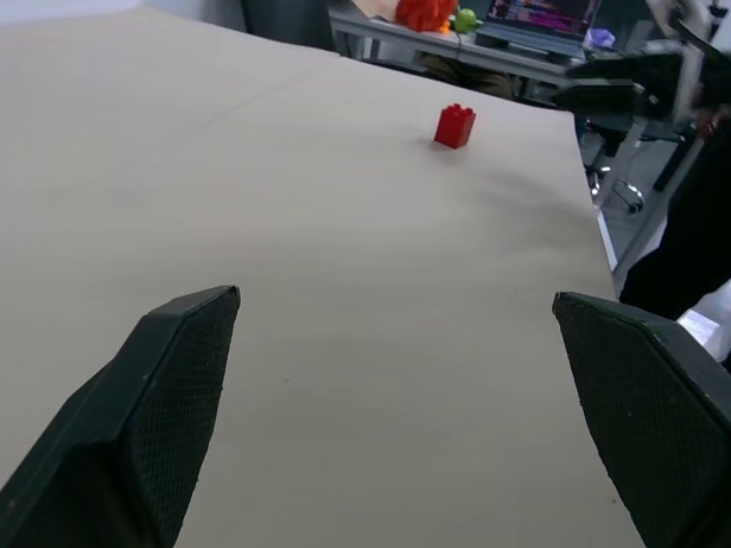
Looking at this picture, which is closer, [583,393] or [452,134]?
[583,393]

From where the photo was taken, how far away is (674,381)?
6.5 cm

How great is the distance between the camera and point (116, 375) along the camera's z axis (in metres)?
0.06

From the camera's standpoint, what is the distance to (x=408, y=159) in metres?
0.49

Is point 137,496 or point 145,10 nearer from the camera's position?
point 137,496

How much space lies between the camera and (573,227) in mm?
427

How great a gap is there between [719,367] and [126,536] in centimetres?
8.5

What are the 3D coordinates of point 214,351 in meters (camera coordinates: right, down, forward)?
(-0.028, 0.014, 0.086)

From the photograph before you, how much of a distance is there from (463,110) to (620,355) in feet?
1.62

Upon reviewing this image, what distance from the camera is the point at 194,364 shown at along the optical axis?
75mm

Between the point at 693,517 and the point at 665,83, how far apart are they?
0.44 m

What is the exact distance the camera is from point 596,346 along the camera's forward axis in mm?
86

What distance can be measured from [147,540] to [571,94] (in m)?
0.48

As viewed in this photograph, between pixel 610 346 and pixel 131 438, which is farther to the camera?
pixel 610 346

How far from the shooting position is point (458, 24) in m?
1.39

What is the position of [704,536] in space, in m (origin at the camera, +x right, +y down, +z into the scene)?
(0.044, 0.035, 0.060)

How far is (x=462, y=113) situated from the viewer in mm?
526

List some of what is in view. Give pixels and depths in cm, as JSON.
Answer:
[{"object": "red cube", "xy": [453, 123], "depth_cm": 53.3}]
